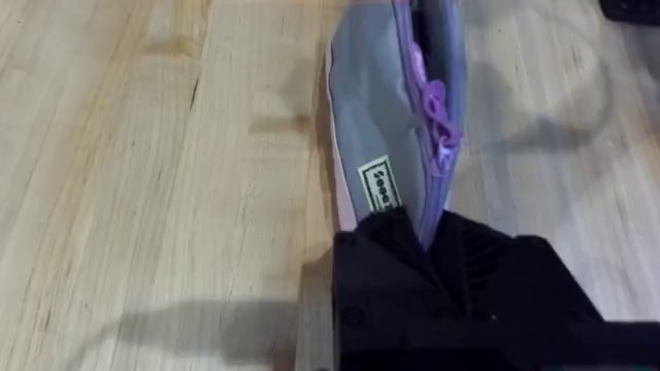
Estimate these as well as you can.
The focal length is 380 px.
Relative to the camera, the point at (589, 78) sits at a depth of thirty-five centimetres.
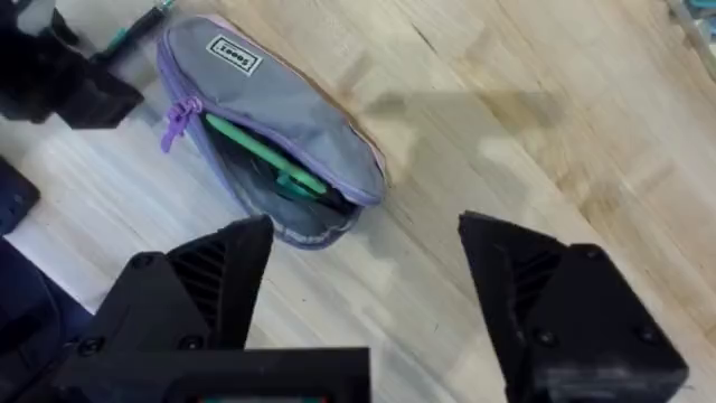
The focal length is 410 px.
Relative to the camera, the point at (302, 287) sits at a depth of forty-three centimetres.
